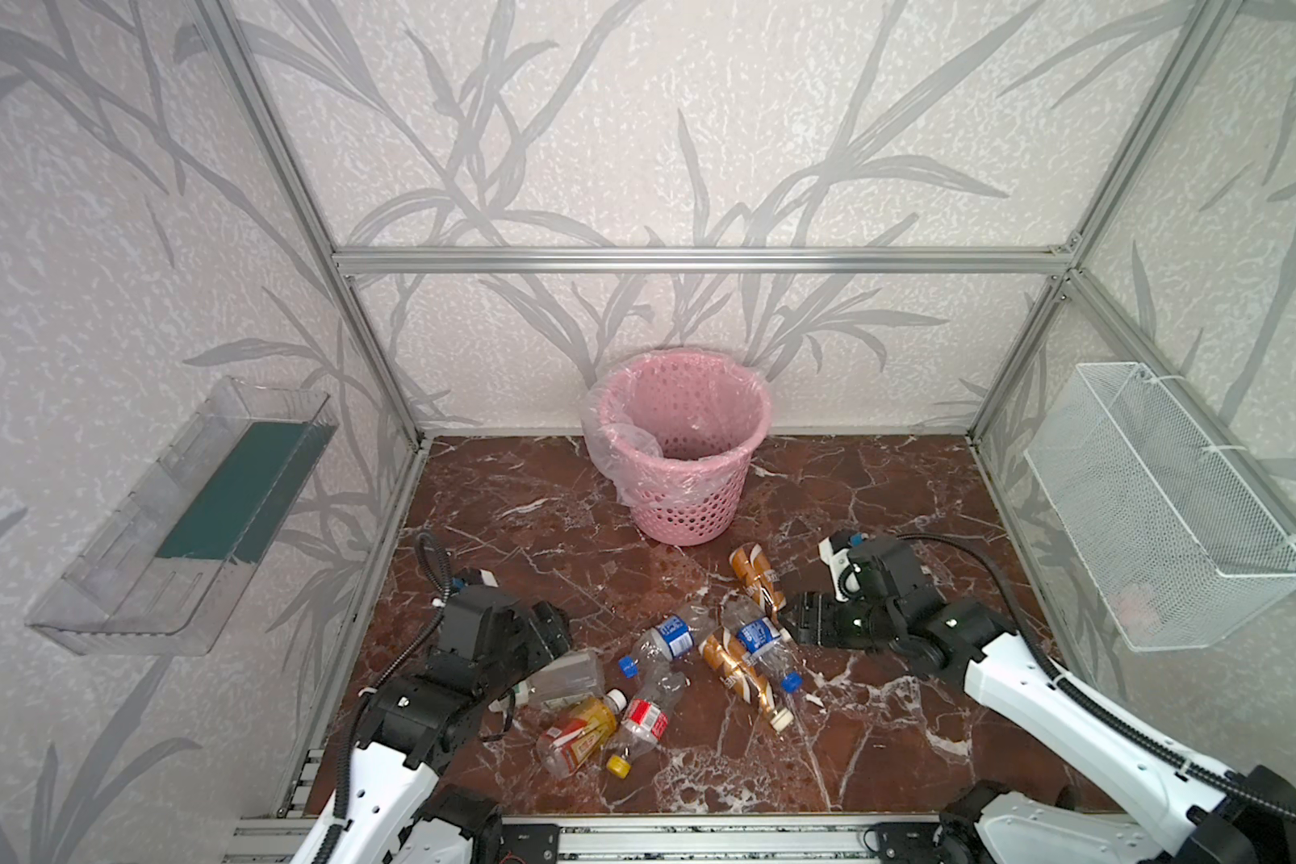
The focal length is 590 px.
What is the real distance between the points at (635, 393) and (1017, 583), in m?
0.730
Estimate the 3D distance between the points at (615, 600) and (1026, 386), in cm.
87.7
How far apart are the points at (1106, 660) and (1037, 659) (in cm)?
55.4
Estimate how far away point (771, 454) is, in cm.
121.3
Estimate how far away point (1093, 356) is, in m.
0.967
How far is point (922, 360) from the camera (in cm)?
116.4
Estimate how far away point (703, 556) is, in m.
1.050
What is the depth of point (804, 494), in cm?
114.3
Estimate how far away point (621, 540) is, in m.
1.075
